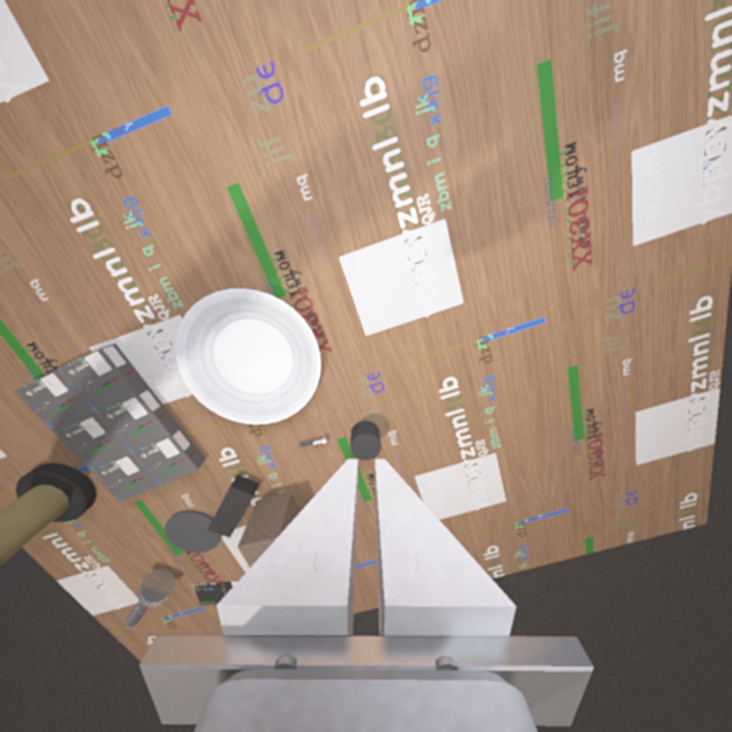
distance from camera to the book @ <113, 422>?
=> 35.8 cm.
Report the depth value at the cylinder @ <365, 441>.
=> 36.5 cm.
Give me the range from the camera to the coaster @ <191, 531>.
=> 44.4 cm.
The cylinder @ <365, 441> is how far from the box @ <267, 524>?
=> 17.5 cm.
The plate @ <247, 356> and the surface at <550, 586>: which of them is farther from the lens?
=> The surface at <550, 586>.
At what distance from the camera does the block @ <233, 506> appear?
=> 40.3 cm.
